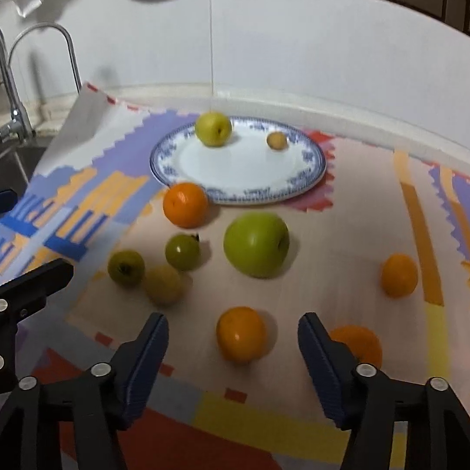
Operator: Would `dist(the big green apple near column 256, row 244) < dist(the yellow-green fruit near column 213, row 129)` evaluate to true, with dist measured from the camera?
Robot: yes
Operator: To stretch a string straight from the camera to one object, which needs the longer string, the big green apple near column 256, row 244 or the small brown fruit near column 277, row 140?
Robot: the small brown fruit
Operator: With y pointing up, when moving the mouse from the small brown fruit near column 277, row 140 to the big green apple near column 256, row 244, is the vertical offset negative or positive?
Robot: negative
